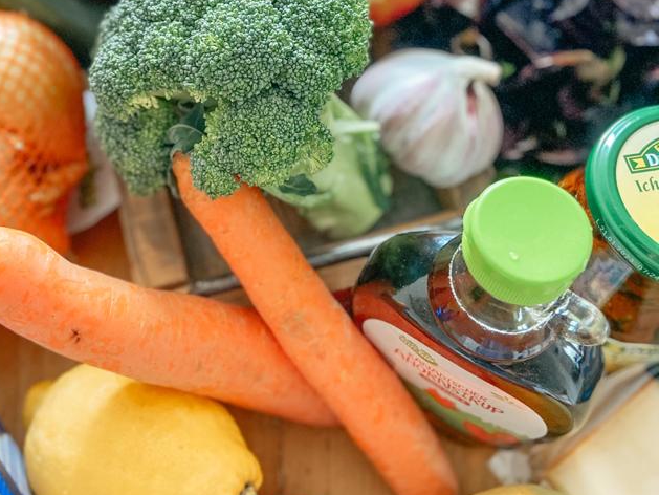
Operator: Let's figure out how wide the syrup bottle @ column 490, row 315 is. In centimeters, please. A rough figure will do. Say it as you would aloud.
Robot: Eight centimetres.
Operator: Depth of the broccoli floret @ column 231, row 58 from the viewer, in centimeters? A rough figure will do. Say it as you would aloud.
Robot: Thirty-nine centimetres.
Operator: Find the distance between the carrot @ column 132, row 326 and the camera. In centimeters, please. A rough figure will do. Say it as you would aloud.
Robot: Forty-three centimetres.
